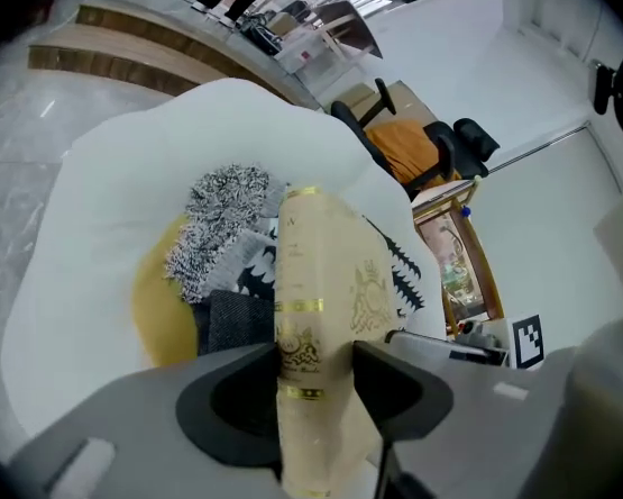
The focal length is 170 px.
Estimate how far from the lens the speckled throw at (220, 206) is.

20 centimeters

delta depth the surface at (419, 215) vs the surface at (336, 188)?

37 centimeters

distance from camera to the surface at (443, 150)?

47 centimeters

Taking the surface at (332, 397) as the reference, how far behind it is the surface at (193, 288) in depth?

8 centimeters

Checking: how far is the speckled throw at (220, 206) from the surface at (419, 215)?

83 centimeters

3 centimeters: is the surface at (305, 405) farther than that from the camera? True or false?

True

